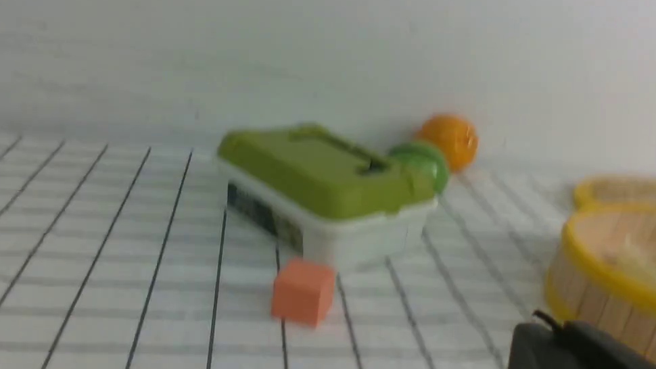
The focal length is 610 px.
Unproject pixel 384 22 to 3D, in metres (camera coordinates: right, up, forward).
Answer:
(0.063, 0.180, 0.690)

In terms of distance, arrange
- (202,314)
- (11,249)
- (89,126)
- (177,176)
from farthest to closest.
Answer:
(89,126) → (177,176) → (11,249) → (202,314)

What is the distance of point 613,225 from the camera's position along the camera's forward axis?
0.54 m

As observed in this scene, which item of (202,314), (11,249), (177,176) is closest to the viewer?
(202,314)

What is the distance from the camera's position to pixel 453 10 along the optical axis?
0.69 m

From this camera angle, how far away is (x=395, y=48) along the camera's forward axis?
0.70 m

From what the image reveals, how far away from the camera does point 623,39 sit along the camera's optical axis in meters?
0.72

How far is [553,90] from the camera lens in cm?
74.2

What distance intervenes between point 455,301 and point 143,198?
297 millimetres

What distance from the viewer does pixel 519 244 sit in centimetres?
55.2

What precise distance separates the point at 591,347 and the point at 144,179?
54.8 cm

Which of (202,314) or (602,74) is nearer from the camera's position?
(202,314)

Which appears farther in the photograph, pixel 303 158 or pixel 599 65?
pixel 599 65

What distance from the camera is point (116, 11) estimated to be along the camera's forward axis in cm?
65.8

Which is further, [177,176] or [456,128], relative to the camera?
[456,128]

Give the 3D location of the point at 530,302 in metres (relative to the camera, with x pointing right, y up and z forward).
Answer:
(0.153, -0.089, 0.461)

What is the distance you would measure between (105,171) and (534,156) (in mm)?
511

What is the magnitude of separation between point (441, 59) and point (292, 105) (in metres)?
0.18

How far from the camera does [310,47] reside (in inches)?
27.31

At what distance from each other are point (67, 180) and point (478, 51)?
465 mm

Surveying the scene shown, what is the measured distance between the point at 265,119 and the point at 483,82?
0.26m

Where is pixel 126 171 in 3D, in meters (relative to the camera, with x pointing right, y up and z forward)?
(-0.203, 0.013, 0.614)

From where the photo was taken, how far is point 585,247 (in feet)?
1.50
